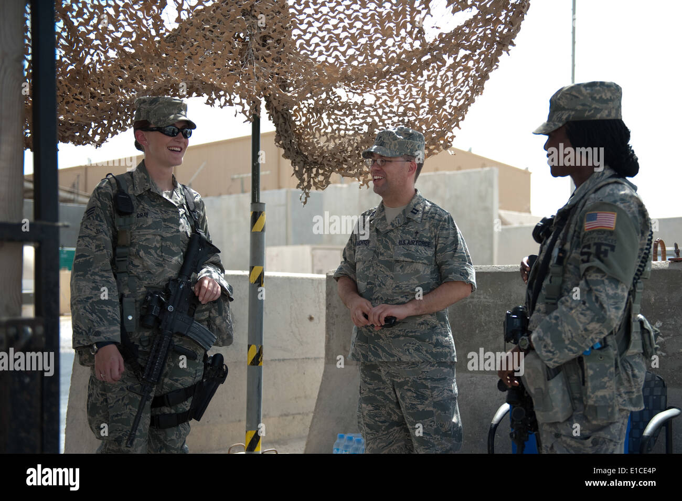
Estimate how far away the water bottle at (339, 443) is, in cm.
460.5
